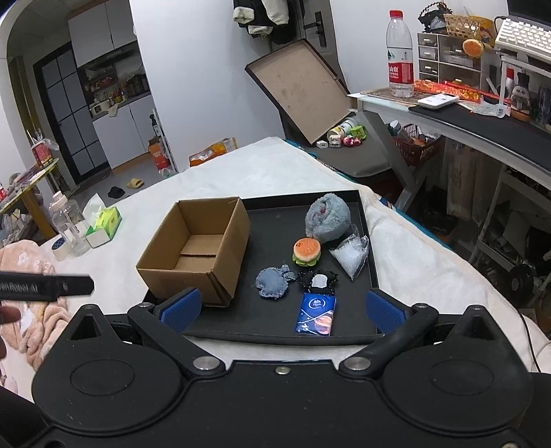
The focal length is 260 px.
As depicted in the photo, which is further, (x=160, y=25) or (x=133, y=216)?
(x=160, y=25)

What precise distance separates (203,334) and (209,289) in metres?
0.076

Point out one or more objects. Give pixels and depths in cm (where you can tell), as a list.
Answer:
- keyboard (523, 33)
- kitchen nook (114, 86): 231.8 cm
- white blanket (240, 165): 88.1 cm
- water bottle (400, 55)
- desk (482, 120): 35.6 cm

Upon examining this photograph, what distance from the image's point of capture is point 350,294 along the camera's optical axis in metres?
0.409

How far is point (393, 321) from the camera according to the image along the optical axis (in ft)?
0.313

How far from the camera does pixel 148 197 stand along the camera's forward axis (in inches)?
33.65

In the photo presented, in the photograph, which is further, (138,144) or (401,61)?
(138,144)

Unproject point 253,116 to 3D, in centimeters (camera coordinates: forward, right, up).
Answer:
(186.1, -22.6, 85.9)

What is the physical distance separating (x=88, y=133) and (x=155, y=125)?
1.670m

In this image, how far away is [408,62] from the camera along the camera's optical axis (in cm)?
44.4

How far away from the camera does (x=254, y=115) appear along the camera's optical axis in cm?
186.2

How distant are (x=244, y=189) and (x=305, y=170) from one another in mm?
192

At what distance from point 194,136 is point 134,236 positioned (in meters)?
1.279

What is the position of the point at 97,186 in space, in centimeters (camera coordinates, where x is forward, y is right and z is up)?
(240.0, -215.5, 47.5)

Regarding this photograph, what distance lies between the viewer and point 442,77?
1.833 feet

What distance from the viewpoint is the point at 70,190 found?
2587 mm

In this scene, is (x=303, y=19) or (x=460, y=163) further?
(x=303, y=19)

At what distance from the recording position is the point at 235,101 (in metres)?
1.734
